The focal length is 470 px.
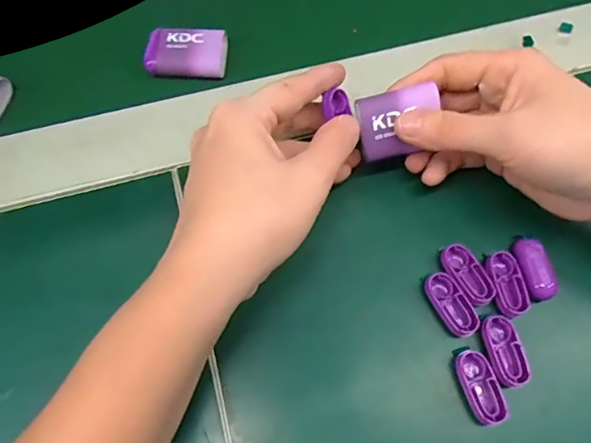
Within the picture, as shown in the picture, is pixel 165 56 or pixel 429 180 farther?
pixel 165 56

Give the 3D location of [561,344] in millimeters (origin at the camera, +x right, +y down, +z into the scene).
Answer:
(143, 66, 251)

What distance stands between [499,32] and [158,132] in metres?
0.232

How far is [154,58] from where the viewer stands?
300 mm

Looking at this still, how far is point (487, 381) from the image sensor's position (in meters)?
0.223

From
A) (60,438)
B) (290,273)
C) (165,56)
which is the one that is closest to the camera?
(60,438)

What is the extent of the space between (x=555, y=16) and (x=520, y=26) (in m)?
0.024

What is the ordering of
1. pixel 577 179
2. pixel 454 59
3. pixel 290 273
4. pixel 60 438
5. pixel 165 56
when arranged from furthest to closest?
1. pixel 165 56
2. pixel 290 273
3. pixel 454 59
4. pixel 577 179
5. pixel 60 438

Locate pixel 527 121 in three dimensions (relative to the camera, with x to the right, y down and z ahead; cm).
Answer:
(10.1, -4.4, 20.4)

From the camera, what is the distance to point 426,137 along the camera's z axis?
9.05 inches

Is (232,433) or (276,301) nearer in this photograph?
(232,433)

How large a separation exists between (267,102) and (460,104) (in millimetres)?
114

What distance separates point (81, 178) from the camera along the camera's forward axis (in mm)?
276

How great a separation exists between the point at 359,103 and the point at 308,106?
0.032 meters

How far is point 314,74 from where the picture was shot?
0.776 ft

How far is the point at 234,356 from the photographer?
0.785 feet

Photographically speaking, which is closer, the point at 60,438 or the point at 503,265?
the point at 60,438

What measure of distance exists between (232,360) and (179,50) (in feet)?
0.641

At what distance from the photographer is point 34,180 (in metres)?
0.274

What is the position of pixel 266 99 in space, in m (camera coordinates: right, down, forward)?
(-0.013, -0.056, 0.214)

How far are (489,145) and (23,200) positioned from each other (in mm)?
253

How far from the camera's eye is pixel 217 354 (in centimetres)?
23.7

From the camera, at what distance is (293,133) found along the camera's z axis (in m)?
0.258
